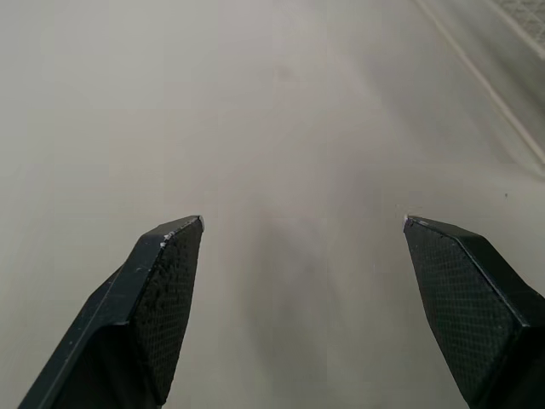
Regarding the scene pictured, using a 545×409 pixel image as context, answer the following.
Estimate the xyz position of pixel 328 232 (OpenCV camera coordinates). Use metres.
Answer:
(0.022, 0.011, 0.135)

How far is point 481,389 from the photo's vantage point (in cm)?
6.4

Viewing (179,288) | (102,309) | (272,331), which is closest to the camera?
(102,309)

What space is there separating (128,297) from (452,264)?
68 millimetres

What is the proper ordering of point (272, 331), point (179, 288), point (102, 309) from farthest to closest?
1. point (272, 331)
2. point (179, 288)
3. point (102, 309)

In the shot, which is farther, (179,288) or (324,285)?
(324,285)

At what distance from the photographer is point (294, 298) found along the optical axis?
0.404 ft

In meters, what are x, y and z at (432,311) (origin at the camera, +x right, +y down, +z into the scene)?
(0.041, 0.027, 0.085)

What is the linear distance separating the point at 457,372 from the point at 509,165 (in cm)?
12.8

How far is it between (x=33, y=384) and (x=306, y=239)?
9.7 centimetres

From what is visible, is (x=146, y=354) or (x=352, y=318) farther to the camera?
(x=352, y=318)

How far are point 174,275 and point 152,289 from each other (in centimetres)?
1.1

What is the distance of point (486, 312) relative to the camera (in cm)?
6.3

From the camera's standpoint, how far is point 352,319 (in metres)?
0.117

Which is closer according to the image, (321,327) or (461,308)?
(461,308)

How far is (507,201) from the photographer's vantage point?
5.85 inches

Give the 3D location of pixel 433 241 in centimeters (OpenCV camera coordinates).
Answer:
(4.0, 0.9, 8.4)

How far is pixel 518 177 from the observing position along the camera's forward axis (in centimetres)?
15.6

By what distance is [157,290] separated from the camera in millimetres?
66

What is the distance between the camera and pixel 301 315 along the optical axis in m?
0.120

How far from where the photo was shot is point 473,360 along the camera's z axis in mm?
66

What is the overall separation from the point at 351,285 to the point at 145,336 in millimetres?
82

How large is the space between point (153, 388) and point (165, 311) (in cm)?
1.4
